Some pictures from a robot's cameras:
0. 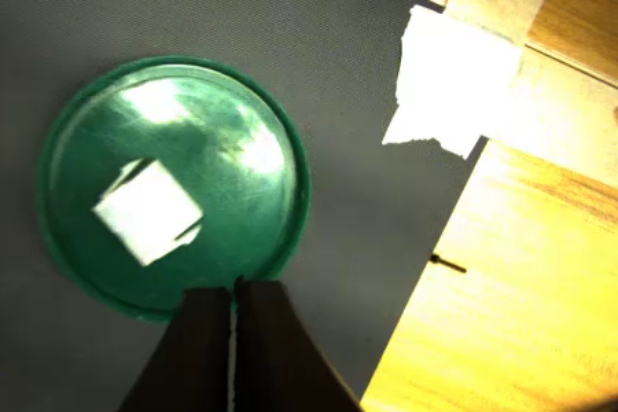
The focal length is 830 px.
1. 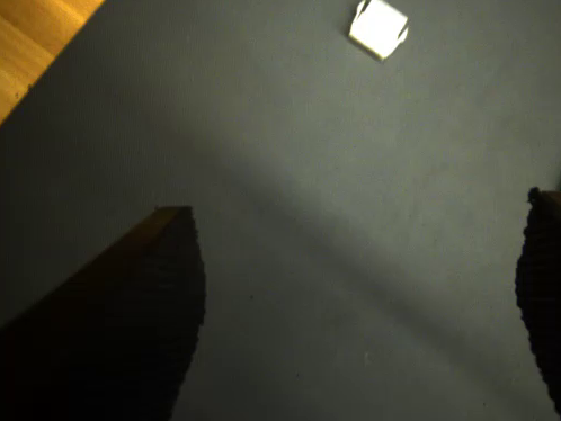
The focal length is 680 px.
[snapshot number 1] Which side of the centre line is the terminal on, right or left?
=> right
